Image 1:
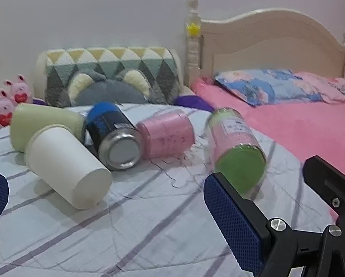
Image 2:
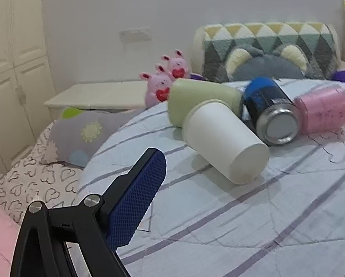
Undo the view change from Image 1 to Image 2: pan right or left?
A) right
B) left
A
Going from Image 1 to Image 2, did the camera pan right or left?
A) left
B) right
A
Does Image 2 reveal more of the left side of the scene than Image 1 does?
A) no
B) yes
B
